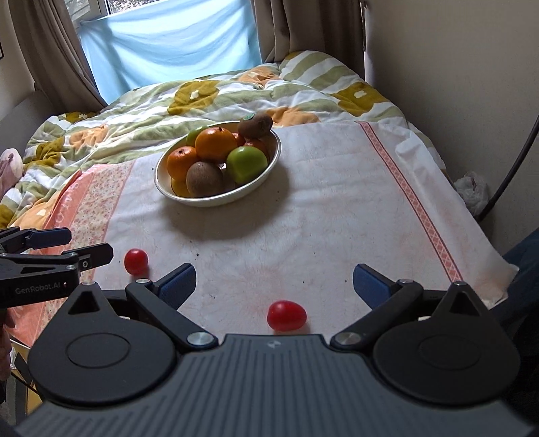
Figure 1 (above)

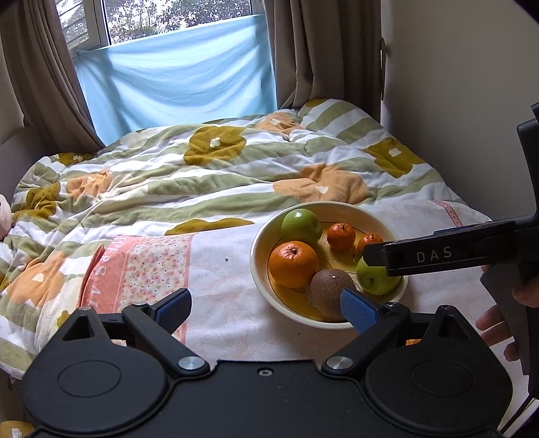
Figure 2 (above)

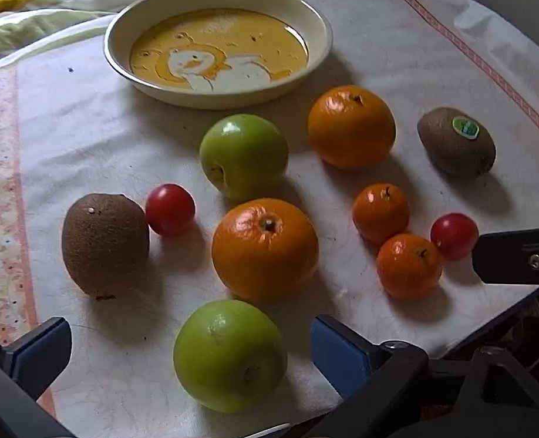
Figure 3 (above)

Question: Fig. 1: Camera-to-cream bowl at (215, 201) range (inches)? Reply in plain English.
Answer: Looking through the camera, the cream bowl at (215, 201) is about 12.5 in away.

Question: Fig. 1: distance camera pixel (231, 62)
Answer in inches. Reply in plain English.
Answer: The z-distance from the camera to pixel (231, 62) is 55.4 in.

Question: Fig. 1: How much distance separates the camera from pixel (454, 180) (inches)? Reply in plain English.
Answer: Seen from the camera, pixel (454, 180) lies at a depth of 31.0 in.

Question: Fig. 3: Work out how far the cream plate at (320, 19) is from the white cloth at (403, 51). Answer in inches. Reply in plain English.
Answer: In the real scene, the cream plate at (320, 19) and the white cloth at (403, 51) are separated by 3.9 in, point to point.

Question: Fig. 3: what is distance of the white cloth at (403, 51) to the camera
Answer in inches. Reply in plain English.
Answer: The depth of the white cloth at (403, 51) is 16.3 in.

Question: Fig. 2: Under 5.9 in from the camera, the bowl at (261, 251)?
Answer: No.

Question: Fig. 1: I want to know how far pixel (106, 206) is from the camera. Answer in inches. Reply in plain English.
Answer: The estimated depth of pixel (106, 206) from the camera is 14.9 in.

